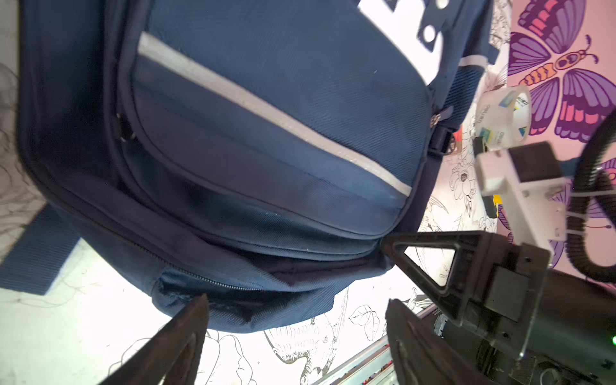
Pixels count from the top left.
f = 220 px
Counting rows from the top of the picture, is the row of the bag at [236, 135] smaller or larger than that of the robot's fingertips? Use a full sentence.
The row number is smaller for the bag at [236, 135].
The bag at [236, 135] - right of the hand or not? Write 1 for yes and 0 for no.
0
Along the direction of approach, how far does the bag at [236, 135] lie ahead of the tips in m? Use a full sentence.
Moving straight along its axis, the tool tip reaches the level of the bag at [236, 135] after 0.062 m.
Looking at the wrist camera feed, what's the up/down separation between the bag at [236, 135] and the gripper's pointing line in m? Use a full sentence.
In the wrist camera image, the vertical offset of the bag at [236, 135] from the gripper's pointing line is 0.058 m up.
